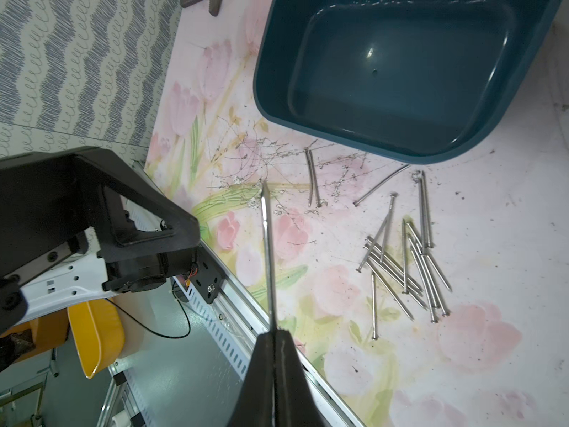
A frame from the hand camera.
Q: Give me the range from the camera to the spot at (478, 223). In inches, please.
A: ~9.3 in
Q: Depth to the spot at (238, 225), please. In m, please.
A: ~0.408 m
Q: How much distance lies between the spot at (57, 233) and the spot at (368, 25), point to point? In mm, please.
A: ~344 mm
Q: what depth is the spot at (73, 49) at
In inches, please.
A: ~16.3 in
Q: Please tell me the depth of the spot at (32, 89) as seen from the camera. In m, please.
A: ~0.402 m
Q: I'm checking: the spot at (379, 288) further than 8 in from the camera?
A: yes
